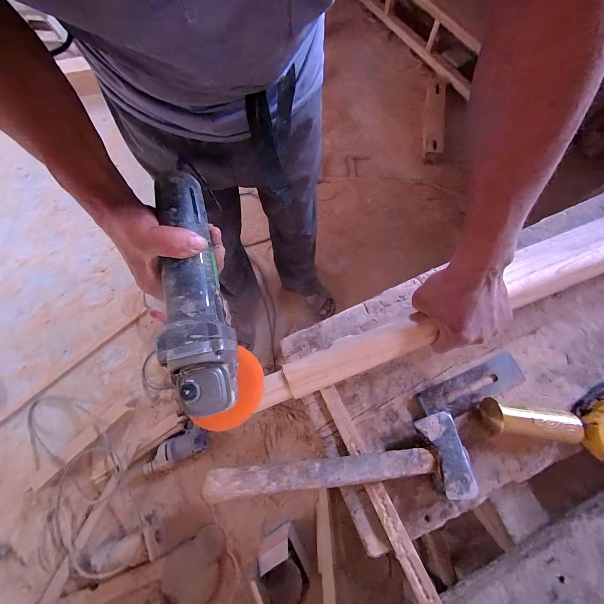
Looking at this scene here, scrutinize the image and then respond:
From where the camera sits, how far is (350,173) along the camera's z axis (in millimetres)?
1473

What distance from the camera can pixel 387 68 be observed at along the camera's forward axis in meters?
1.67

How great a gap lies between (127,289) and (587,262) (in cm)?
150.8

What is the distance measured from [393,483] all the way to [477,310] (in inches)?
9.45

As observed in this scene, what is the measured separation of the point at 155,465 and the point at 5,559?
1.675ft

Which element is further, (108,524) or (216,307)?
(108,524)

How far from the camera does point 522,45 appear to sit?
0.21 meters

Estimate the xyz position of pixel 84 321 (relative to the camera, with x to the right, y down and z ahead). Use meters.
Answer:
(-0.969, 0.089, 1.216)

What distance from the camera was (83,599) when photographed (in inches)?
33.50

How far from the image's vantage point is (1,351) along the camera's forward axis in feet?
3.92

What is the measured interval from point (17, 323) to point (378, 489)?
5.454 ft

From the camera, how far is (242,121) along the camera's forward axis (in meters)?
0.41

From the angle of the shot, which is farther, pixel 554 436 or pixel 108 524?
pixel 108 524

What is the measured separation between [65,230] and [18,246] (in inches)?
8.40

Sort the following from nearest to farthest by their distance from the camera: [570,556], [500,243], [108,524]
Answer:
[500,243] < [570,556] < [108,524]

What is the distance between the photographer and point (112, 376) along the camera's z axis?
110.5 centimetres

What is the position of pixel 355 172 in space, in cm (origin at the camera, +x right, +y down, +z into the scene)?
(28.9, -69.9, 146.9)

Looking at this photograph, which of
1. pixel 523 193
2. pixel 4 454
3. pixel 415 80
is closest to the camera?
pixel 523 193

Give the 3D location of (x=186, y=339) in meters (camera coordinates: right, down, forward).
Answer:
(-0.104, 0.034, 0.244)

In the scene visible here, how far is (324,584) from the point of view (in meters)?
0.63

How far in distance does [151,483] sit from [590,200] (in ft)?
4.63

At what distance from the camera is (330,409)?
381 mm

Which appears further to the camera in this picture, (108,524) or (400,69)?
(400,69)
